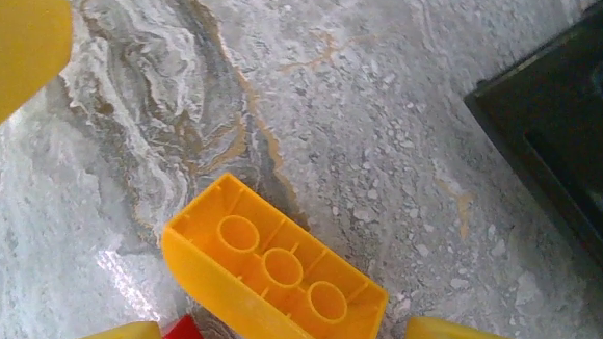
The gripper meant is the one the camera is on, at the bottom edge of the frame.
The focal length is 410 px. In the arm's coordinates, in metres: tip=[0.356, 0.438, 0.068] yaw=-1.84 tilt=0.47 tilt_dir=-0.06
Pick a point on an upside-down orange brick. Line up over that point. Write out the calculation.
Upside-down orange brick: at (272, 278)
Going straight down, the gripper lands at: (287, 322)
Offset right in the image ≈ -0.006 m
Offset up in the image ≈ 0.009 m
Image right, in the arm's axes = (cos(yaw), sin(yaw)) = (cos(-1.84), sin(-1.84)) = (-0.266, -0.964)
Image up, in the arm's axes = (-sin(yaw), cos(yaw)) = (0.964, -0.266)
Move = offset right · image right + offset up · image up = -0.006 · (-0.266, -0.964) + 0.009 · (0.964, -0.266) = (0.010, 0.003) m
Goal = tip + move = (0.356, 0.438) + (0.010, 0.003) = (0.366, 0.441) m
Length of the move = √(0.010² + 0.003²) = 0.010 m
Already lined up (within 0.02 m)? 0.010 < 0.02, so yes
